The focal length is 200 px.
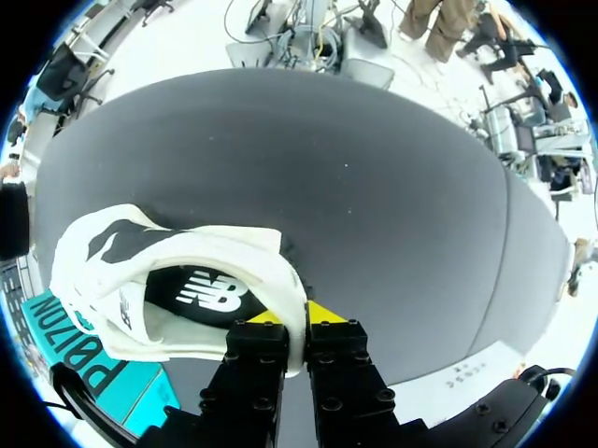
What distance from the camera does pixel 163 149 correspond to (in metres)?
0.166

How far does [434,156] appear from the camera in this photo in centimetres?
18.0

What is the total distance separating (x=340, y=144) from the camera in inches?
6.87

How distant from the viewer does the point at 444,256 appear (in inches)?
7.47

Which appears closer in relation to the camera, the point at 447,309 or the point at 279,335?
the point at 279,335

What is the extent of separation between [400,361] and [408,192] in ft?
0.734

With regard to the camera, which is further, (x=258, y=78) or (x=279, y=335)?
(x=258, y=78)

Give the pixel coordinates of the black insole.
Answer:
[211,295]

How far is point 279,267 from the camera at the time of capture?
0.358 feet

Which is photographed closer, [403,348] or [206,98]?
[206,98]

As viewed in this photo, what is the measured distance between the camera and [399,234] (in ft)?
0.605

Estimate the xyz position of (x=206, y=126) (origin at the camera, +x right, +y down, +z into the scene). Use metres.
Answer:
(-0.096, -0.106, 0.167)

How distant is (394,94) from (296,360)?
0.268 metres

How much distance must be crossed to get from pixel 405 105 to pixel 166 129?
0.276 m

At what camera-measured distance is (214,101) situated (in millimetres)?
165

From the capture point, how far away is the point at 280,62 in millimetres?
697

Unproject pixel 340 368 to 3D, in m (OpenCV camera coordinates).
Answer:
(0.016, 0.055, 0.063)

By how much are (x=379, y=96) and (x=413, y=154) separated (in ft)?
0.249
